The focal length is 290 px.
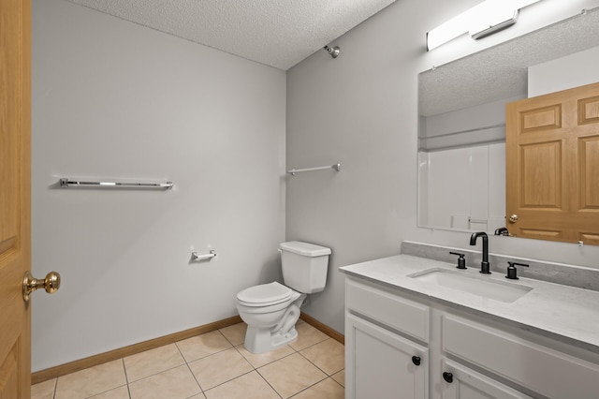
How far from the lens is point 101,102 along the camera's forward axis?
202cm

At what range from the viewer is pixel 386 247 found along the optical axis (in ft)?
6.41

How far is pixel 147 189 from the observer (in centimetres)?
220

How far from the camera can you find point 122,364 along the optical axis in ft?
6.61

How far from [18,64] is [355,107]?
1.90 metres

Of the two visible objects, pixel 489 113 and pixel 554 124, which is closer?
pixel 554 124

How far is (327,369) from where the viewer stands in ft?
6.42

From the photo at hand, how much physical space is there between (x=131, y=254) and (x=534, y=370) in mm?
2325

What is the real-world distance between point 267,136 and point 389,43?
134 cm

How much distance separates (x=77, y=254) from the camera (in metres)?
1.94

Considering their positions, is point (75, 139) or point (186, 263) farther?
point (186, 263)

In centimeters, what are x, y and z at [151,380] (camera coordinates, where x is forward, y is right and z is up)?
(184, -94, -115)

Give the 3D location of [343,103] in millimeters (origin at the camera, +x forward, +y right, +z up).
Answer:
(2293, 344, 757)

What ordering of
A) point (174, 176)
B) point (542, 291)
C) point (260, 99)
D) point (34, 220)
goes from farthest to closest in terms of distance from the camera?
1. point (260, 99)
2. point (174, 176)
3. point (34, 220)
4. point (542, 291)

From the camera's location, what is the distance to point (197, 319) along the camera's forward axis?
95.7 inches

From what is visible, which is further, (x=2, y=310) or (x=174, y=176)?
(x=174, y=176)

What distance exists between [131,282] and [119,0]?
1924 millimetres

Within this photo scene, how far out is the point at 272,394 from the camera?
1.71 metres

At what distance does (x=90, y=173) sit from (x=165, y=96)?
79cm

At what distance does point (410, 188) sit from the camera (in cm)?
182

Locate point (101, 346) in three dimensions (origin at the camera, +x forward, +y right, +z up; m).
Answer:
(2.04, -1.39, -1.03)

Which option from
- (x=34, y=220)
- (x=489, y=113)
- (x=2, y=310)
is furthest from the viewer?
(x=34, y=220)

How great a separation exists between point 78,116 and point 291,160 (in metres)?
1.69
